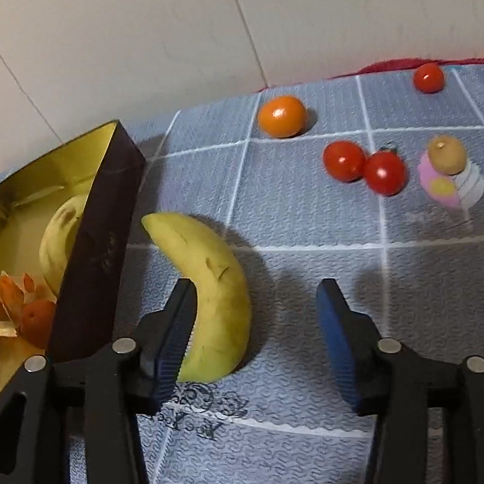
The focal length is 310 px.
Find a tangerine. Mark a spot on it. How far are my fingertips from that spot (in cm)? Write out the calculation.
Where the fingertips would meet: pixel (257, 287), depth ~ 12.9 cm
Tangerine: pixel (282, 116), depth ~ 24.3 cm
Ahead = object depth - fingertip depth = 24.3 - 12.9 = 11.4 cm
Right of the fingertips ~ 2.1 cm
Down from the fingertips ~ -10.5 cm
Straight-line distance = sqrt(ahead**2 + right**2 + down**2) = sqrt(11.4**2 + 2.1**2 + (-10.5)**2) = 15.6 cm
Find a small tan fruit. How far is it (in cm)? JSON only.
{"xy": [447, 153], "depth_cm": 17.2}
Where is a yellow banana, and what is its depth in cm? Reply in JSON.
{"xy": [211, 294], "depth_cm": 15.2}
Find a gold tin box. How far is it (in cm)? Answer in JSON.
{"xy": [121, 203], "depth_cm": 24.7}
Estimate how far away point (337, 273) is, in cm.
17.0
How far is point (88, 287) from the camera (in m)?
0.180
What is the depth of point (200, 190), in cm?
25.0
